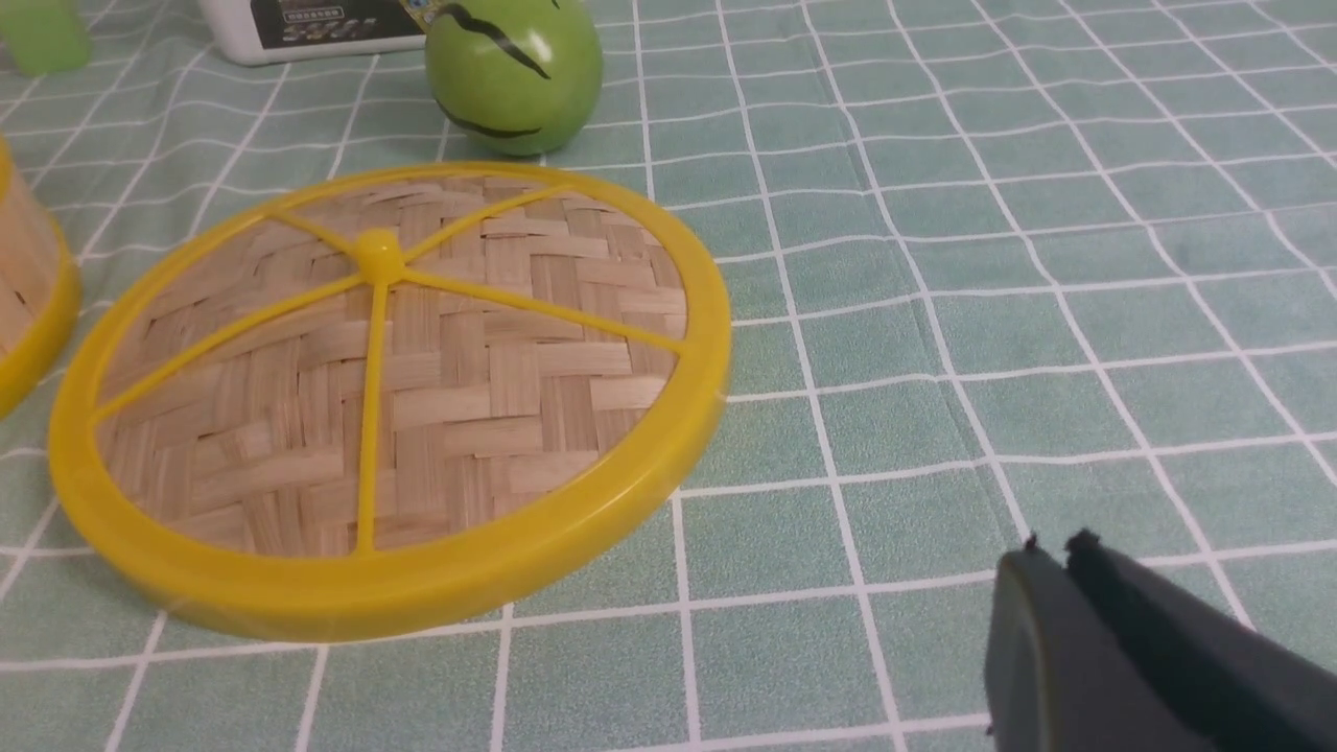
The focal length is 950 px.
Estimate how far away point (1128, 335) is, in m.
0.330
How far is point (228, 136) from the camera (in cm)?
47.2
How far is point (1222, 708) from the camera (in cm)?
8.1
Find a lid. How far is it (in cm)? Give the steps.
Pixel: (388, 397)
Endpoints: (51, 459), (731, 346)
Apparent size = √((731 − 51)² + (459 − 346)²) = 689 px
Physical size ≈ 21.3 cm
Distance = focal length × physical size ÷ apparent size = 950 × 21.3 ÷ 689 = 29.4 cm
